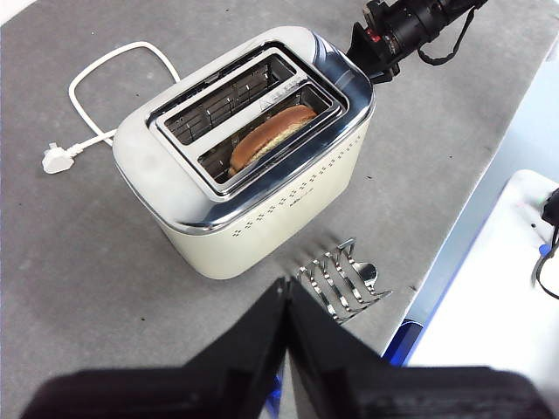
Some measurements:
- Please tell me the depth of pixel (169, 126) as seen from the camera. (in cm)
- roughly 37.8 cm
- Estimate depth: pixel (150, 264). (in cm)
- roughly 50.1 cm
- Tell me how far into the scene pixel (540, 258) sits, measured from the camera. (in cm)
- roughly 51.6 cm
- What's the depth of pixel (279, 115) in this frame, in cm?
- roughly 37.0 cm
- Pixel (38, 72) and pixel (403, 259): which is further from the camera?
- pixel (38, 72)
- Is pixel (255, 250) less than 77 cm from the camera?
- yes
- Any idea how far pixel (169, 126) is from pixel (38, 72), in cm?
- roughly 39.0 cm
